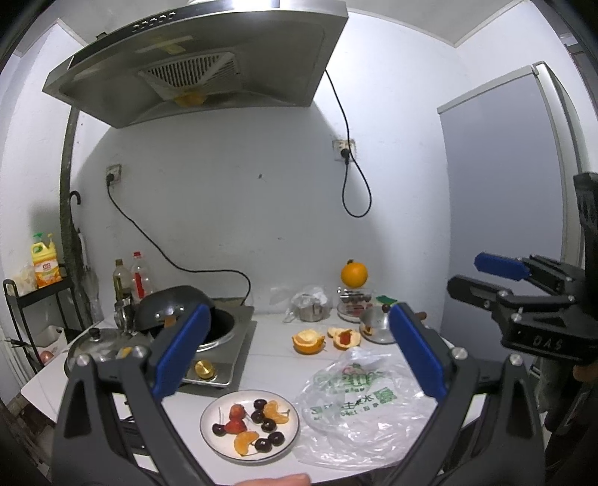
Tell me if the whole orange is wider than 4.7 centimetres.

yes

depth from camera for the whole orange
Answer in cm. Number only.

75.3

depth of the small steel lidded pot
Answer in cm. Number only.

60.2

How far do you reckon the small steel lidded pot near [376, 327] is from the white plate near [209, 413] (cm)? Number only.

49.1

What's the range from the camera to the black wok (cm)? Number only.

56.7

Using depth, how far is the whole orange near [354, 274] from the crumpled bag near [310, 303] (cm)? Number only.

18.0

